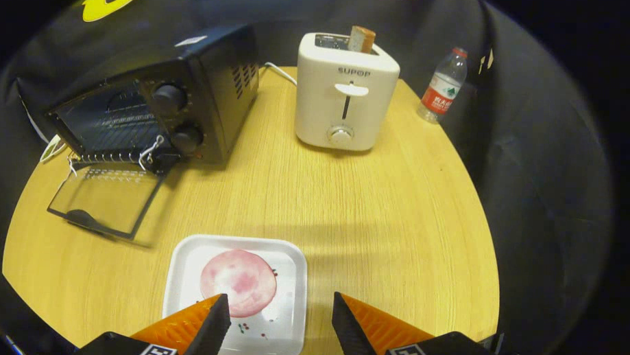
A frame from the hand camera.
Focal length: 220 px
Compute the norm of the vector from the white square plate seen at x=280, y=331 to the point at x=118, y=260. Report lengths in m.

approximately 0.224 m

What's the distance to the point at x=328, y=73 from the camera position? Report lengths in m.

approximately 0.228 m

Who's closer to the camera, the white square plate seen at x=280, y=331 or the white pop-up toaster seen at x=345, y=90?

the white square plate

